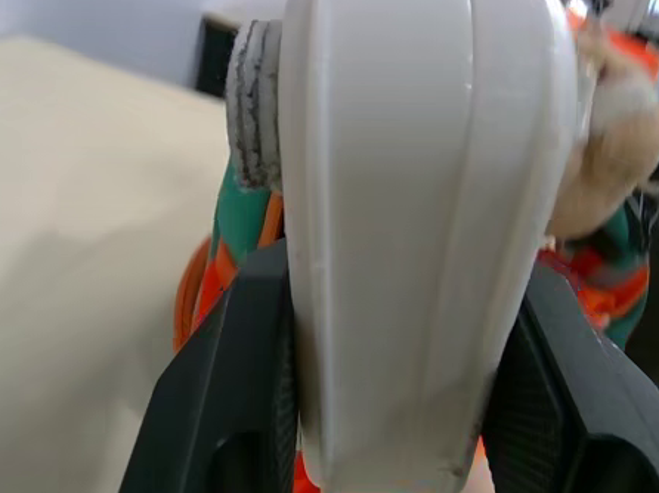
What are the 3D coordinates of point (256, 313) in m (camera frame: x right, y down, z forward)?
(-0.009, 0.008, 0.070)

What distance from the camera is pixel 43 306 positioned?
1.151ft

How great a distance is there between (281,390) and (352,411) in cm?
1.3

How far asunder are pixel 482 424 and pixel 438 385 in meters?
0.01

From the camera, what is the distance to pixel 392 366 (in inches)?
2.66

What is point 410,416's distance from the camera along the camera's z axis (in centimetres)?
7.3

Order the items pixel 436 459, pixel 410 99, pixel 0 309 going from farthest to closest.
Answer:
pixel 0 309 → pixel 436 459 → pixel 410 99

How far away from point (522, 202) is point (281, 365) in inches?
1.21

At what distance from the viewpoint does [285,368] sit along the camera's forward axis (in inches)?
2.60

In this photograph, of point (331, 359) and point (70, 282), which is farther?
point (70, 282)

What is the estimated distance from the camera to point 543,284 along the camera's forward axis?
7.5 cm

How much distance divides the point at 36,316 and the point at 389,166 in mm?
339

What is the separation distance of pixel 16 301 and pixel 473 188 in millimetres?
354

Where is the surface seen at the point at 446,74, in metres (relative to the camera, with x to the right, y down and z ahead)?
(0.011, -0.017, 0.055)

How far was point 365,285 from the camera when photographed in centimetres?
6.2

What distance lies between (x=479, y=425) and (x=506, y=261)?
0.03 m

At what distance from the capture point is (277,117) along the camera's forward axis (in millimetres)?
64

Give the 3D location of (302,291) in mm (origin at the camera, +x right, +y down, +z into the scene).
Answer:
(-3, 5, 65)

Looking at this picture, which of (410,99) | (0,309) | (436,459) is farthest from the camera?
(0,309)

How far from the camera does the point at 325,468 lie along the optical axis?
0.271ft

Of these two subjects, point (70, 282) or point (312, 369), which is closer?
point (312, 369)

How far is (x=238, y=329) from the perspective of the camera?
68mm

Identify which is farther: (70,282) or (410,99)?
(70,282)
